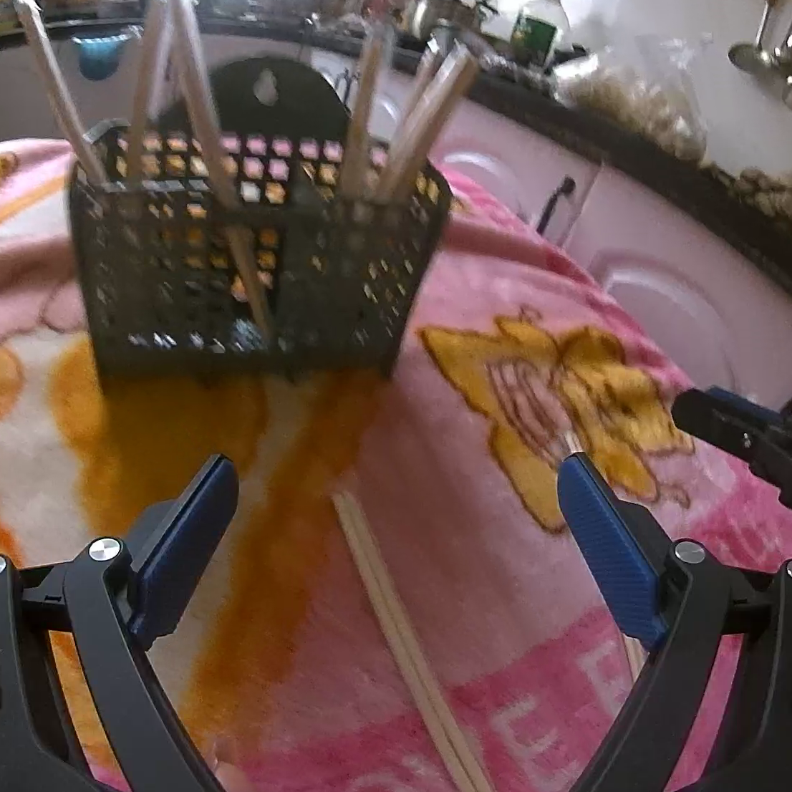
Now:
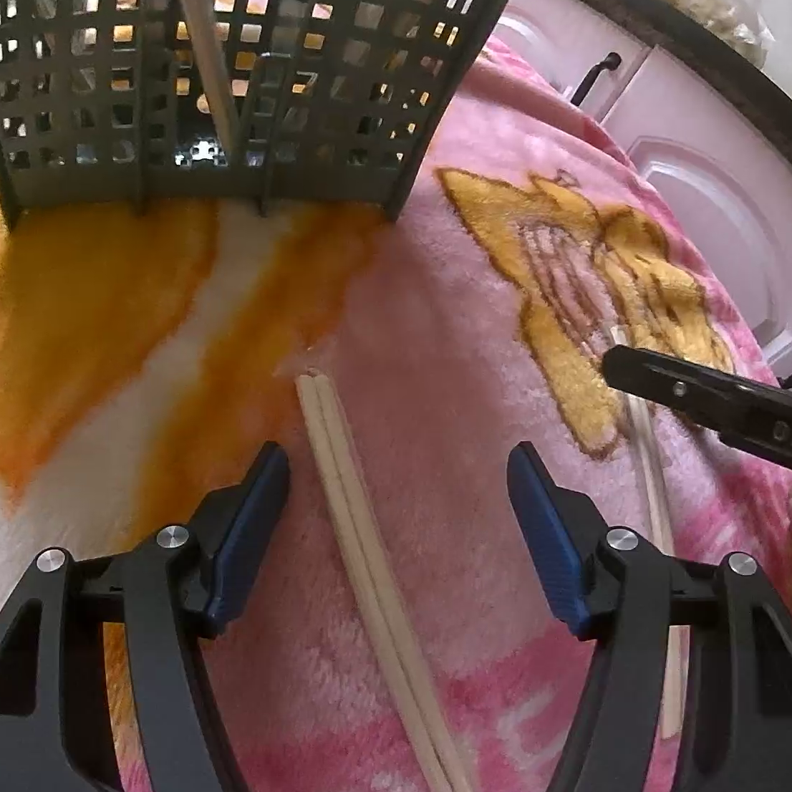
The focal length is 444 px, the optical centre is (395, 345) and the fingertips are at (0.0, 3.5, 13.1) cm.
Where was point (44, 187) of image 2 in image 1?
[132, 366]
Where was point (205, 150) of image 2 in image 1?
[246, 332]
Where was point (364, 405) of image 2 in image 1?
[380, 513]
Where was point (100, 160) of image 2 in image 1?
[175, 347]
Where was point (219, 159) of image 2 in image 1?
[258, 341]
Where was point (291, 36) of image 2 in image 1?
[303, 260]
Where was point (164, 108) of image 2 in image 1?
[221, 311]
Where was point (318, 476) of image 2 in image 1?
[353, 560]
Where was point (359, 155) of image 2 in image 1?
[360, 335]
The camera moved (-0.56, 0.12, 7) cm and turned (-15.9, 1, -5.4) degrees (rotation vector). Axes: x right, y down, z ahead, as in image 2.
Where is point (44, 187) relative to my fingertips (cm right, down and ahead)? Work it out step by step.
Same point in image 1: (132, 366)
Lens distortion: too large to triangulate
Estimated depth ≈ 11.9 cm
Right of the camera ≈ -13.2 cm
Down from the camera ≈ -6.0 cm
Offset = (right, down, depth) - fingertips = (-13.2, -6.0, 11.9) - (0.0, 3.5, 13.1) = (-13.2, -9.5, -1.2) cm
If I closed now, would that point be between the fingertips? no
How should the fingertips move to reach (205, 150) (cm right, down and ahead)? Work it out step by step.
Same point in image 1: (246, 332)
Lens distortion: too large to triangulate
Estimated depth ≈ 14.8 cm
Right of the camera ≈ -7.3 cm
Down from the camera ≈ -7.5 cm
Offset = (right, down, depth) - fingertips = (-7.3, -7.5, 14.8) - (0.0, 3.5, 13.1) = (-7.3, -11.0, 1.7) cm
If I closed now, would that point be between the fingertips? no
